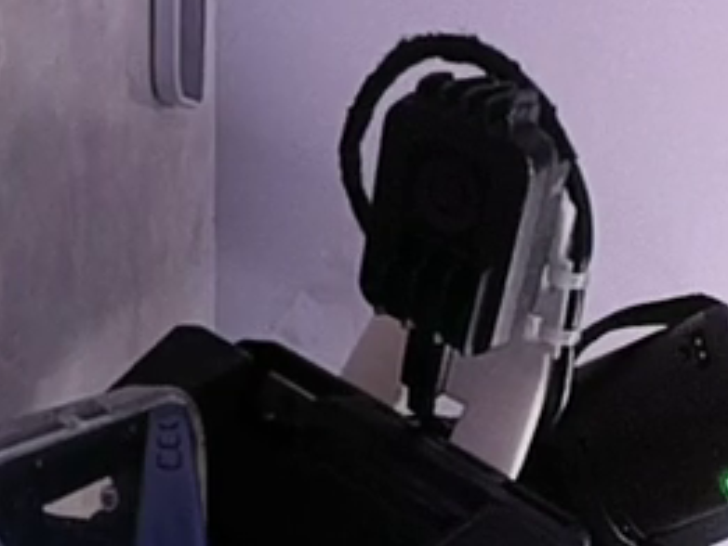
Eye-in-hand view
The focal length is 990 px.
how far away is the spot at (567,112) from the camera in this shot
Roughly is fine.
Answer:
about 70 cm
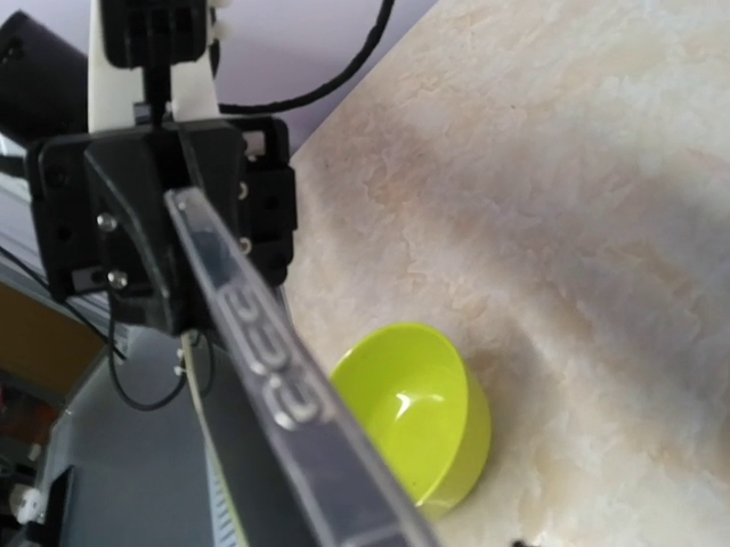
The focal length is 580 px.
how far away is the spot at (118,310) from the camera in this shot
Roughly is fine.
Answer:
about 19 cm
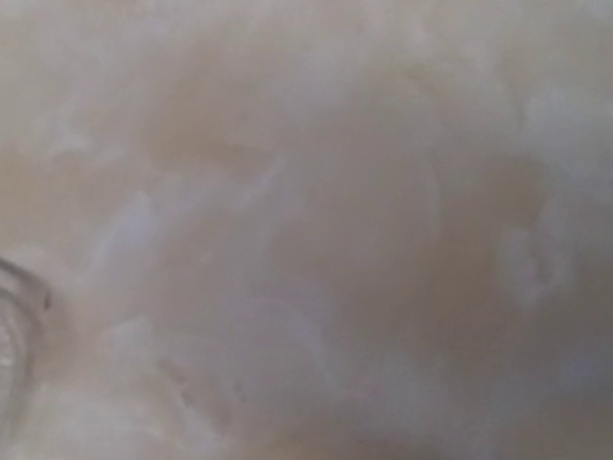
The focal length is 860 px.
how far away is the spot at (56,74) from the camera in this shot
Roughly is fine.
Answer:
about 18 cm
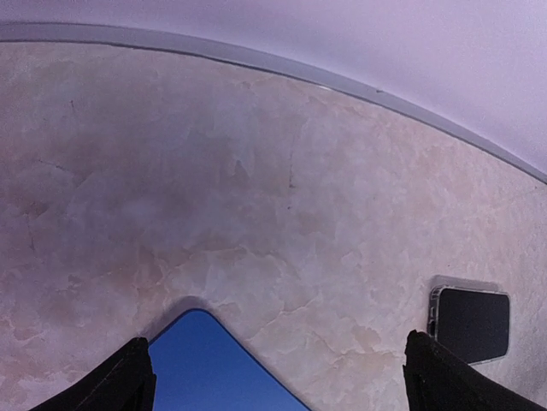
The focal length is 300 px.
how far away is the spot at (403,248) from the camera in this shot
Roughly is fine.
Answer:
about 23 cm
